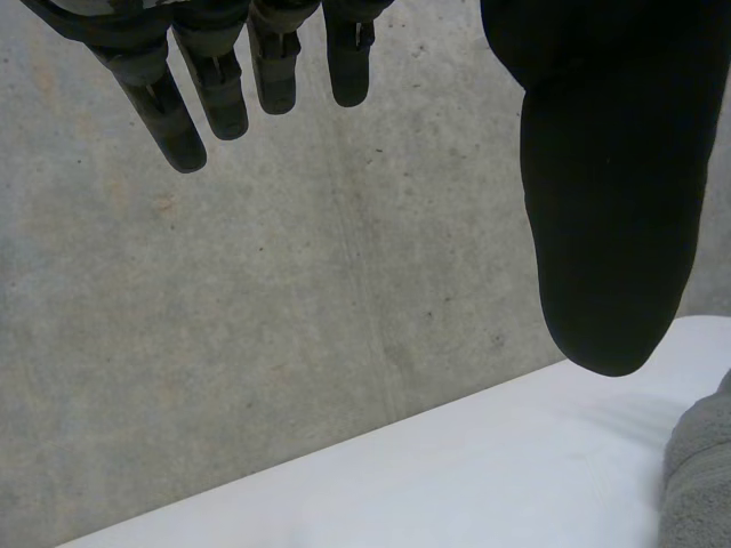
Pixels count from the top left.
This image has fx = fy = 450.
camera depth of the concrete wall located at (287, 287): 26.2in.
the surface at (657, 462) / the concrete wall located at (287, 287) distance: 20.0in.
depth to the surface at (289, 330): 26.3in.
